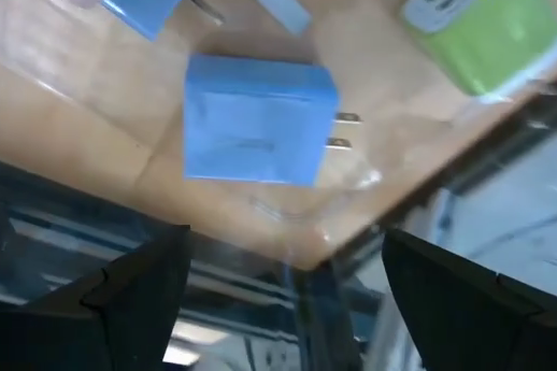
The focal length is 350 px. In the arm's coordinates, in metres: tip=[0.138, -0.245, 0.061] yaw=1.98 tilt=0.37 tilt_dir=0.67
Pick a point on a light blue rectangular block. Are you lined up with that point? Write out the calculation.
Light blue rectangular block: at (261, 103)
Going straight down, the gripper lands at: (269, 163)
Gap right in the picture ≈ -0.004 m
Gap up in the picture ≈ 0.027 m
Picture right, in the arm's axes = (cos(yaw), sin(yaw)) = (cos(1.98), sin(1.98)) = (-0.398, 0.917)
Picture up, in the arm's axes = (-sin(yaw), cos(yaw)) = (-0.917, -0.398)
Move = gap right × picture right + gap up × picture up = -0.004 × (-0.398, 0.917) + 0.027 × (-0.917, -0.398) = (-0.023, -0.014) m
Goal = tip + move = (0.138, -0.245) + (-0.023, -0.014) = (0.115, -0.259) m
Distance to move = √((-0.023)² + (-0.014)²) = 0.027 m
Lined up (within 0.02 m)? 0.027 ≥ 0.02, so no
